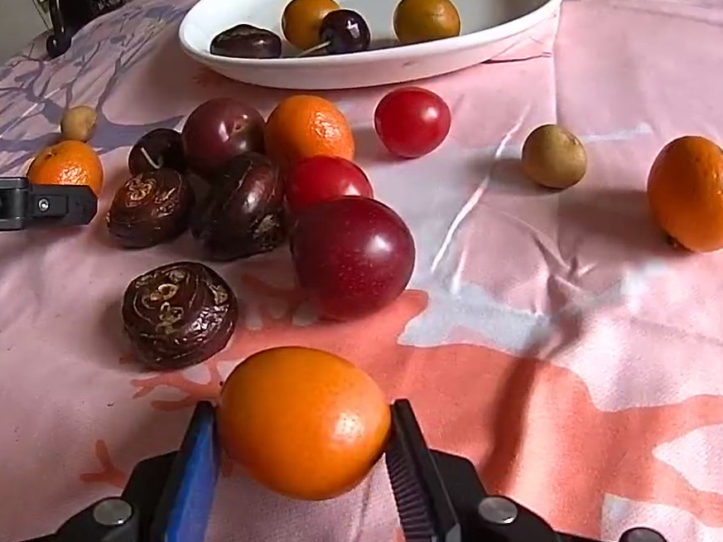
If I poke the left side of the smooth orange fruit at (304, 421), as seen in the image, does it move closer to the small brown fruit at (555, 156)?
yes
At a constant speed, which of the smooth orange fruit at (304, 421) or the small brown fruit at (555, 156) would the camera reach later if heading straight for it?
the small brown fruit
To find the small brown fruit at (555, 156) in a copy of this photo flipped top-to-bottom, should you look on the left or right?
right
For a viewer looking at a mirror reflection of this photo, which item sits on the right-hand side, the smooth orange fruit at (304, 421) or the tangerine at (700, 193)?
the smooth orange fruit
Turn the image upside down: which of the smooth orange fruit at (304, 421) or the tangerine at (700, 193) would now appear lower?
the tangerine
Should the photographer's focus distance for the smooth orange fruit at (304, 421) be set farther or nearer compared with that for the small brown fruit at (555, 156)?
nearer
